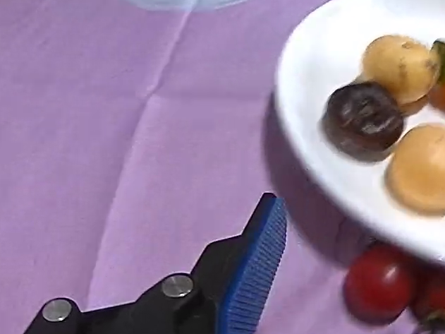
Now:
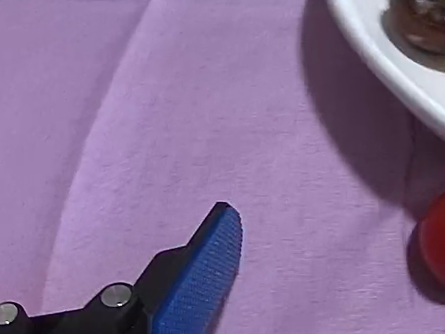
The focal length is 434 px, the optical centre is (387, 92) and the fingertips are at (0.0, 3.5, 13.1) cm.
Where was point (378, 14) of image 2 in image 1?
[316, 121]
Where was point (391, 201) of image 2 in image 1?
[326, 255]
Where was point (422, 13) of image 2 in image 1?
[346, 122]
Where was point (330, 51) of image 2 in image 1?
[284, 145]
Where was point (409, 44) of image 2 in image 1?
[336, 146]
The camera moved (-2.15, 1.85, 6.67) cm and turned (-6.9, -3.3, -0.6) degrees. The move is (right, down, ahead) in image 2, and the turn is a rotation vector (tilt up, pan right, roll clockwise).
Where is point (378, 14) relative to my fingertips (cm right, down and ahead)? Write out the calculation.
Match in image 1: (316, 121)
Lens distortion: small
Without the rotation = (316, 121) rotated by (6.9, 3.3, 0.6) degrees = (341, 68)
Parallax in y = 68 − 14 = 54 px
Pixels from centre = 68 − 92 = -24 px
Depth = (focal length × move down − pixels from centre × move ahead) ÷ parallax = (434 × 1.85 − (-24) × 6.67) ÷ 54 = (802.9 − (-160.08)) ÷ 54 = 962.98 ÷ 54 = 17.8 cm
Right of the camera = (x − centre x) × depth ÷ focal length = (378 − 387) × 17.8 ÷ 434 = -0.4 cm
Down from the camera = (y − centre y) × depth ÷ focal length = (14 − 92) × 17.8 ÷ 434 = -3.2 cm
From the fingertips = (right, down, depth) − fingertips = (-0.4, -3.2, 17.8) − (0.0, 3.5, 13.1) = (-0.4, -6.7, 4.7) cm
Would the fingertips close on that exact spot? no
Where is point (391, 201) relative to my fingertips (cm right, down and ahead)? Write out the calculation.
Match in image 1: (326, 255)
Lens distortion: too large to triangulate
Depth by eye ≈ 14.5 cm
Right of the camera = (x − centre x) × depth ÷ focal length = (391 − 387) × 14.5 ÷ 434 = 0.1 cm
Down from the camera = (y − centre y) × depth ÷ focal length = (201 − 92) × 14.5 ÷ 434 = 3.6 cm
From the fingertips = (right, down, depth) − fingertips = (0.1, 3.6, 14.5) − (0.0, 3.5, 13.1) = (0.1, 0.1, 1.4) cm
Would the fingertips close on that exact spot? maybe
